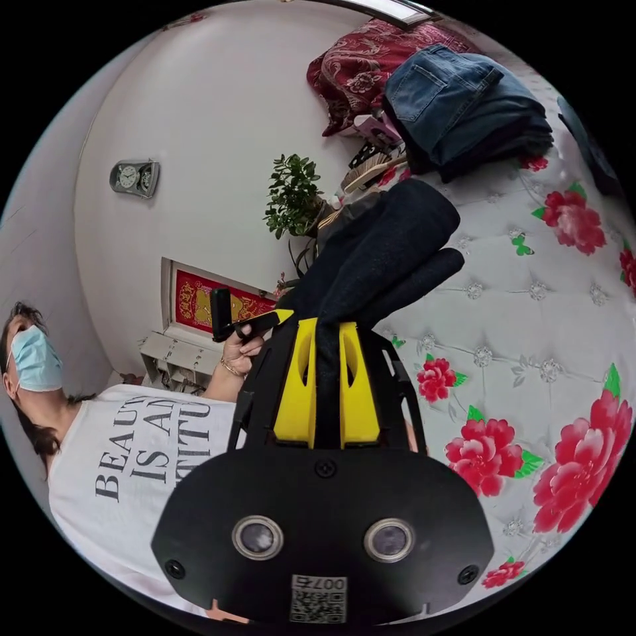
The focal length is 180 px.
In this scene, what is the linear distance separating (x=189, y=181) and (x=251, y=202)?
542 mm

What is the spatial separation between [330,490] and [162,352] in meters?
2.44

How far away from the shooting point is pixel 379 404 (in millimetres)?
67

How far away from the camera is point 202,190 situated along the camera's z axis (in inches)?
40.05

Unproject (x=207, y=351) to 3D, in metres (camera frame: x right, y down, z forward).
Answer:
(-1.346, 0.339, 2.015)

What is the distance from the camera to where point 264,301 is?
6.262 feet

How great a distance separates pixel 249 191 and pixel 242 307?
118.2cm

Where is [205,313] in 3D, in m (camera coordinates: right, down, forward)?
(-1.277, -0.112, 1.882)

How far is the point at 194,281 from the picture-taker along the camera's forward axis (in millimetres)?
1611

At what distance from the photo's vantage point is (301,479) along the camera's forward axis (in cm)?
4.1

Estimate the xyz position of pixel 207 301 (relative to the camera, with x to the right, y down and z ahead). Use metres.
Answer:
(-1.181, -0.232, 1.774)

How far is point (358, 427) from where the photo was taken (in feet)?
0.20

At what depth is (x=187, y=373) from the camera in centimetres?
184.2

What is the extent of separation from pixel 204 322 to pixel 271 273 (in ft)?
3.64

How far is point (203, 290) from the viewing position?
1.69 m

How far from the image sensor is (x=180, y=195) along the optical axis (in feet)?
3.25

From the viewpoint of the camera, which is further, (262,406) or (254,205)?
(254,205)

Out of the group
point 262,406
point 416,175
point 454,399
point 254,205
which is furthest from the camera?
point 254,205

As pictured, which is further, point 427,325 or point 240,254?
point 240,254

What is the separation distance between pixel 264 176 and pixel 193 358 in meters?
1.97

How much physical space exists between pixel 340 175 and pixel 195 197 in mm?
1088

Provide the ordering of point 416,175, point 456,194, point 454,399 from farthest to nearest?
point 416,175 > point 456,194 > point 454,399

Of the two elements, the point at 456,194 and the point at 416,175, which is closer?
the point at 456,194
